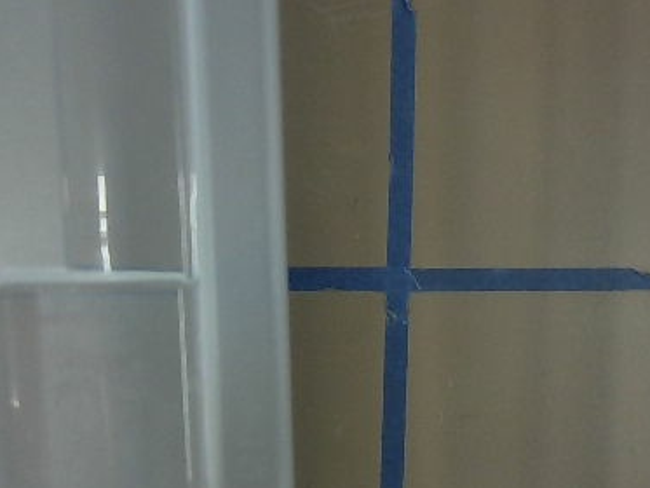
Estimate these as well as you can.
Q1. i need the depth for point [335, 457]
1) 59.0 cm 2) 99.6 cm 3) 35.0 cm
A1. 3

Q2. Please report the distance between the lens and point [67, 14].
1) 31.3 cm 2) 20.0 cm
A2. 1

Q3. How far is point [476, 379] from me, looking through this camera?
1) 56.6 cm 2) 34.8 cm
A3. 2

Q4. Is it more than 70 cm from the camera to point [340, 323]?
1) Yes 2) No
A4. 2

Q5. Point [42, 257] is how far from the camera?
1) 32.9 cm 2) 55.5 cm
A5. 1

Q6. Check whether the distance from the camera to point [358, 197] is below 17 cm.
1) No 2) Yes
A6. 1

